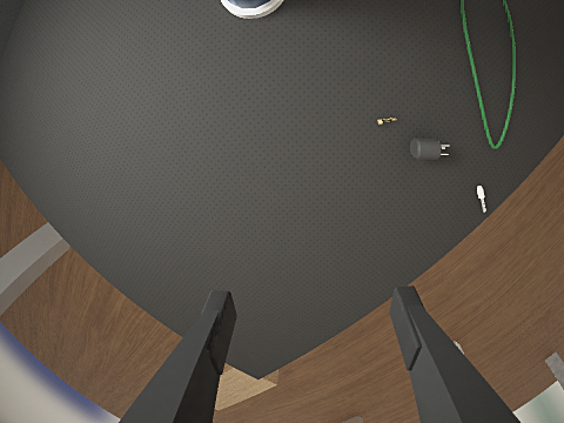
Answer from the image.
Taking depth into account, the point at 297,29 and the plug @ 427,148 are 0.235 metres apart.
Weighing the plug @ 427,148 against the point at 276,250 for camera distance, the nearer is the plug @ 427,148.
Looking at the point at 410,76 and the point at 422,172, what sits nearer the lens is the point at 410,76.
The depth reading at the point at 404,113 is 0.337 metres.
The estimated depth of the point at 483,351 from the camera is 1.434 metres.
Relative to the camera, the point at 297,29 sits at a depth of 0.307 metres.
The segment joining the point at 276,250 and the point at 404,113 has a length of 0.290 metres.
